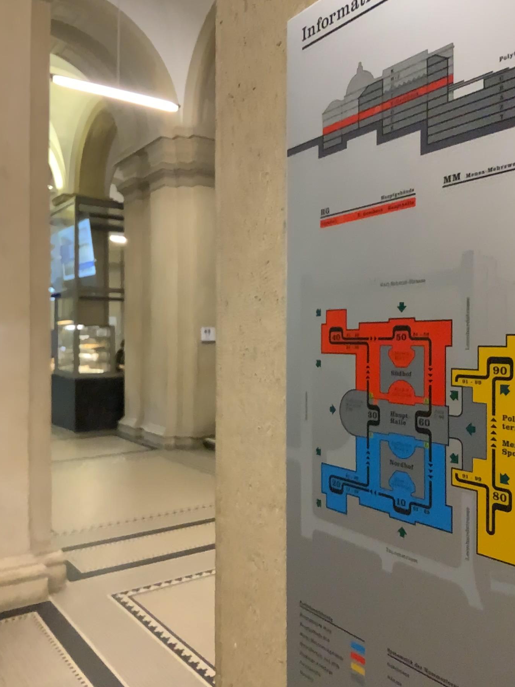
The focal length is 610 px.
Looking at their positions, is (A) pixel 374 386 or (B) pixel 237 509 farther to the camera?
(B) pixel 237 509

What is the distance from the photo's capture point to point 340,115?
74 centimetres

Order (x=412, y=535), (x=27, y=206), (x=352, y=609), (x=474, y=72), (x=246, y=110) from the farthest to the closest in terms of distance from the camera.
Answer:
(x=27, y=206)
(x=246, y=110)
(x=352, y=609)
(x=412, y=535)
(x=474, y=72)

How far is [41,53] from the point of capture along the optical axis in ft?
13.3

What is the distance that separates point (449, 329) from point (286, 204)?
1.07ft

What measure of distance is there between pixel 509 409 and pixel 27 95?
163 inches

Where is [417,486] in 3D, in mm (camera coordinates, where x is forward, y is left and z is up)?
(645, -169, -150)

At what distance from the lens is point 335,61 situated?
0.74 m

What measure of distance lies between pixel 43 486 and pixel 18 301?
1.24 m

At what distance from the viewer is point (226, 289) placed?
0.97m

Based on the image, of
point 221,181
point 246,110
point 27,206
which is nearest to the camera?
point 246,110

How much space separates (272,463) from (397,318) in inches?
12.6

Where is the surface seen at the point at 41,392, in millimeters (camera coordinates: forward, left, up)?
(4023, 1412, -319)

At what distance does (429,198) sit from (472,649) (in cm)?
45

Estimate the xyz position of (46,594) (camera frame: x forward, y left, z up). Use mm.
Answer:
(3899, 1329, -1588)

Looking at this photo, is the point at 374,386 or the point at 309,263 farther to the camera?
the point at 309,263

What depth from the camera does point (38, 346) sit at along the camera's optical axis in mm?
3994

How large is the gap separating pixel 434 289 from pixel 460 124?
163 mm

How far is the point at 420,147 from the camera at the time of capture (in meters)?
0.64

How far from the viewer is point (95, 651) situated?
3.22m

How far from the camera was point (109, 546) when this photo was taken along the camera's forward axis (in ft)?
15.4

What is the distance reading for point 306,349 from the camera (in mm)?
797

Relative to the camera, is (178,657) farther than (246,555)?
Yes
